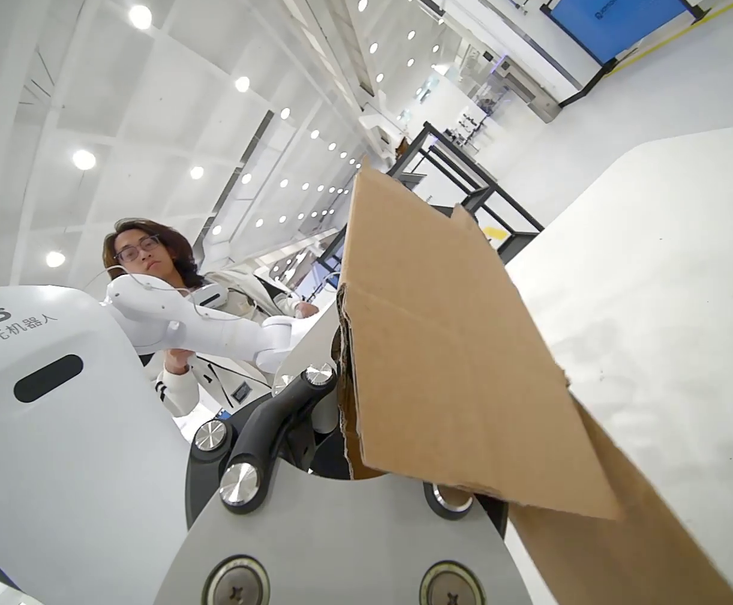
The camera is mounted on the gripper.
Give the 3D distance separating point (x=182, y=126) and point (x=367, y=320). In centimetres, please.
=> Somewhere around 392.9 centimetres.
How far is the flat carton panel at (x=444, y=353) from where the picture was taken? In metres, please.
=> Maybe 0.081 metres.
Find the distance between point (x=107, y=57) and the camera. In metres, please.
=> Depth: 1.937 metres.
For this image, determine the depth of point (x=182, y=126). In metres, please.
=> I'd say 2.902 metres.
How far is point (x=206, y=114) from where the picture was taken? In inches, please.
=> About 119.6 inches.
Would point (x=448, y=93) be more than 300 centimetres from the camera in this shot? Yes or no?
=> yes
